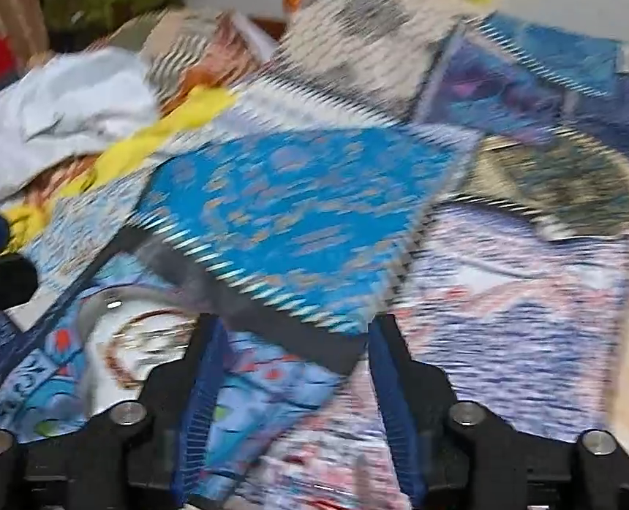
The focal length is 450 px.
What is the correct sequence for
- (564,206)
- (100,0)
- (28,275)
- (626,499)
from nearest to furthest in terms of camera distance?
1. (626,499)
2. (28,275)
3. (564,206)
4. (100,0)

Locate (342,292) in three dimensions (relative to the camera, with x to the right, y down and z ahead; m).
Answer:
(0.020, 0.026, 0.314)

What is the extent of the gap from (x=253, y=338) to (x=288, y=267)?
0.203 ft

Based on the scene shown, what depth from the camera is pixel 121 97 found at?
0.797 m

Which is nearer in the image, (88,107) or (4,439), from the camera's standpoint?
(4,439)

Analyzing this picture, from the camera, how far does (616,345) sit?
0.241 m

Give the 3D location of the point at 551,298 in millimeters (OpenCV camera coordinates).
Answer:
(149, 30, 256)

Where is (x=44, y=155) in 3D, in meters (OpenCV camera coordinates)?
(-0.443, -0.156, 0.635)

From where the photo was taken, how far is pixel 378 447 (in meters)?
0.205

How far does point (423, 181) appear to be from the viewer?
0.401 m

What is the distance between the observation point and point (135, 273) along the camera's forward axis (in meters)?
0.310

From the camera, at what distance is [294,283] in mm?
321

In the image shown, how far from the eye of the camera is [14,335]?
30.0 cm

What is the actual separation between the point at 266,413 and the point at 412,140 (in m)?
0.323

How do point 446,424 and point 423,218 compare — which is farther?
point 423,218

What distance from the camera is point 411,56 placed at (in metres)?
0.571

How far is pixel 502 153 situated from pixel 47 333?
450 millimetres

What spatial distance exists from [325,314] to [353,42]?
16.93 inches

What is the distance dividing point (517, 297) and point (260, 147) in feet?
0.814

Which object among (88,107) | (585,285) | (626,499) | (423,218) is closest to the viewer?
(626,499)

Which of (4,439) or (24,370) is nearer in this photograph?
(4,439)

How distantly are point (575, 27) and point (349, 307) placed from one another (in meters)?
1.365

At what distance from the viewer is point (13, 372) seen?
258 millimetres
